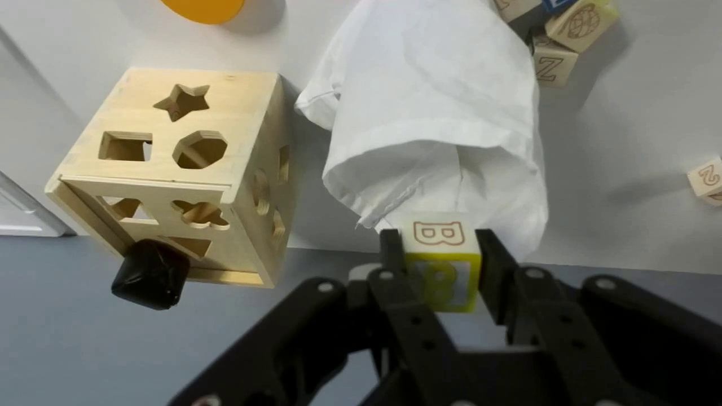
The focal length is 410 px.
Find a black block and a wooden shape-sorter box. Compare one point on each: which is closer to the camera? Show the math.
Black block: pixel (150, 275), depth ≈ 34.0 cm
Wooden shape-sorter box: pixel (162, 176), depth ≈ 29.2 cm
Comparison: 29.2 < 34.0
Closer to the camera: wooden shape-sorter box
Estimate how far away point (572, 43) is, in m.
0.276
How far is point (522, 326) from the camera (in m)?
0.113
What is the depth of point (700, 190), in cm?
38.0
